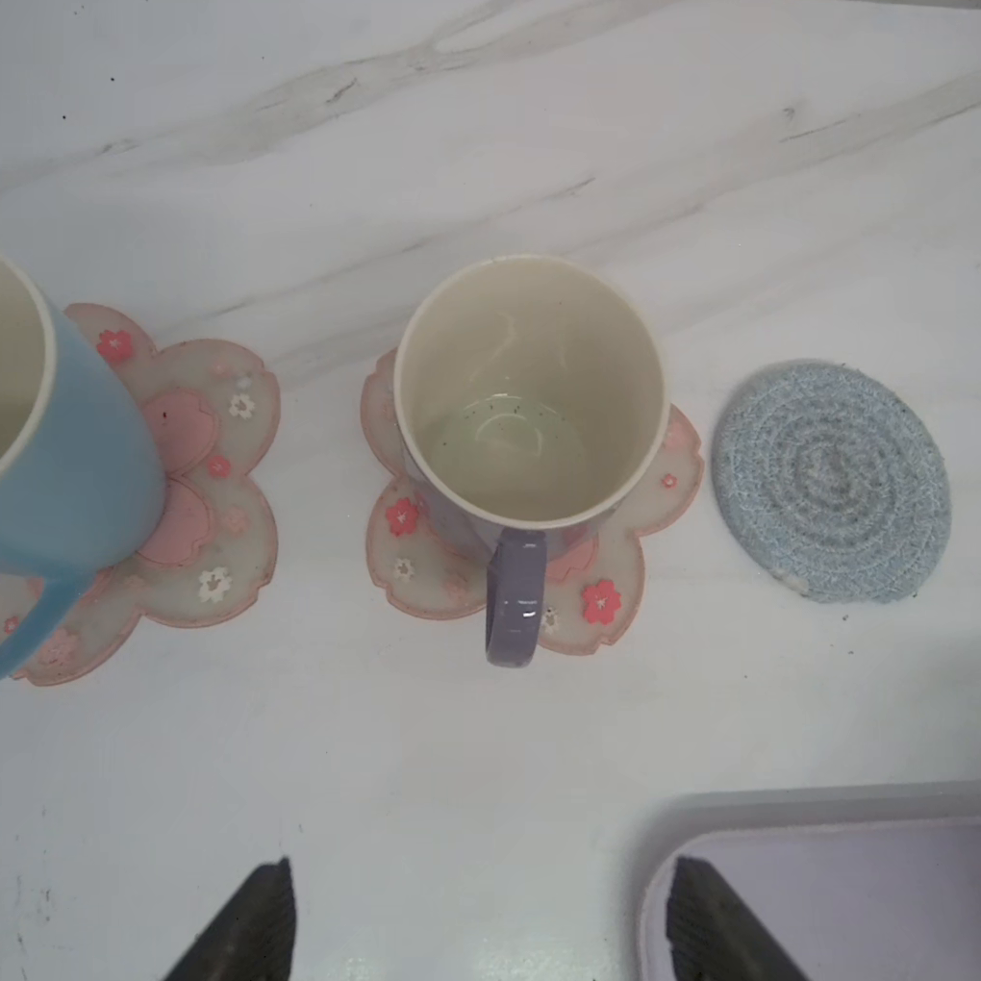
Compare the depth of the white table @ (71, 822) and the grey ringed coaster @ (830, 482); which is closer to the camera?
The white table.
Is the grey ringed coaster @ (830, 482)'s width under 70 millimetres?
No.
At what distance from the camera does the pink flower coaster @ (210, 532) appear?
About 272 millimetres.
